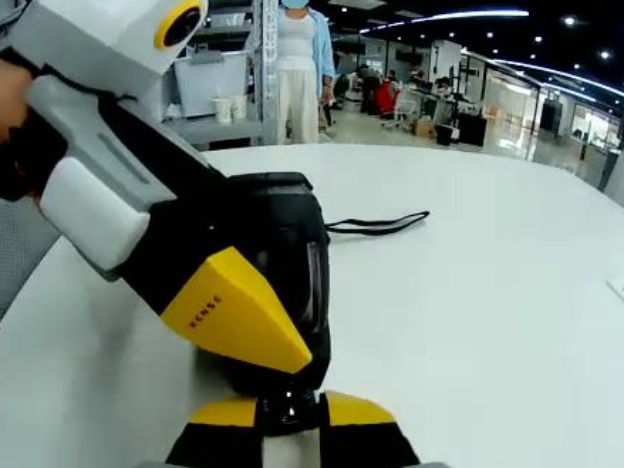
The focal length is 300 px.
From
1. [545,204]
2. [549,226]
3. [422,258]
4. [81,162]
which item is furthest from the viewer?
[545,204]

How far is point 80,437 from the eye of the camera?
8.8 cm

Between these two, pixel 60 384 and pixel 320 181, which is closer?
pixel 60 384

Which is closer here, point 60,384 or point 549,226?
point 60,384

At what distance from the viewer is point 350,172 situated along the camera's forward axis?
0.412 metres

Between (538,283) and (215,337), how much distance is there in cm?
26.7

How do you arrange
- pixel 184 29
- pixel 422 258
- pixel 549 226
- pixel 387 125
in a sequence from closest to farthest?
pixel 184 29 → pixel 422 258 → pixel 549 226 → pixel 387 125

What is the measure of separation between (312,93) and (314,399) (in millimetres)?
1824

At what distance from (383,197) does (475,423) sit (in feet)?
0.884

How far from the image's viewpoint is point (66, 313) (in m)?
0.157

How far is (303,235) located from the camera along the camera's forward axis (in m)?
0.115

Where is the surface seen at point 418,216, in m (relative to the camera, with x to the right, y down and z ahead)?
(0.111, -0.019, 0.299)

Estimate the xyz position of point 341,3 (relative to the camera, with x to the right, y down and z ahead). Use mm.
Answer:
(594, -4153, 4220)

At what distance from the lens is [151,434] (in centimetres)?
10.2

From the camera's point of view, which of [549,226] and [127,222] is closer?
[127,222]

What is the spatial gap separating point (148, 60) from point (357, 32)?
643.6 cm

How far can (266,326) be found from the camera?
90mm

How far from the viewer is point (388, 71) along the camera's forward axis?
5178mm

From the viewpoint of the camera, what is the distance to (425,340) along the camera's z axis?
0.539 ft

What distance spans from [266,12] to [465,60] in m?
5.658

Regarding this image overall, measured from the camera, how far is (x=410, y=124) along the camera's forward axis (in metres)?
4.189

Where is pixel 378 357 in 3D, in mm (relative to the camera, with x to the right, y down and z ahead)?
(38, 68, 153)

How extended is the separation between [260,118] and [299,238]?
965 mm
